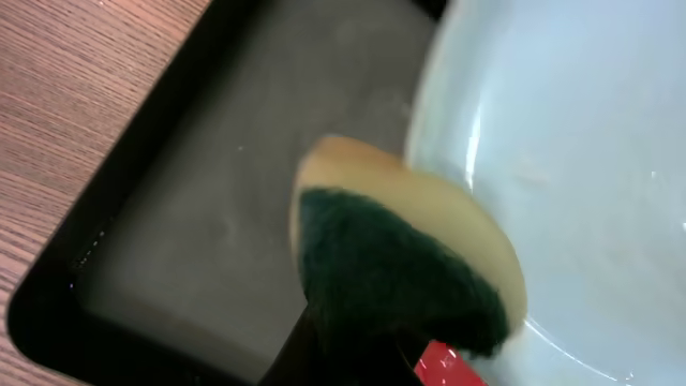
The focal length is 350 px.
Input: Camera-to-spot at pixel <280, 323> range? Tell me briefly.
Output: I'd say 21.2 centimetres.
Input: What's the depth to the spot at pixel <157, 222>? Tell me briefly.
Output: Around 19.1 centimetres.
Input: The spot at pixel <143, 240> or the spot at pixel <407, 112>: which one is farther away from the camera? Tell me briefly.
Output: I think the spot at pixel <407, 112>.
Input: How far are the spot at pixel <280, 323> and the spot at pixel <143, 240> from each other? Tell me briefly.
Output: Close to 9.2 centimetres.
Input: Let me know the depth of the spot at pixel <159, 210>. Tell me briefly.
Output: That's 19.1 centimetres.
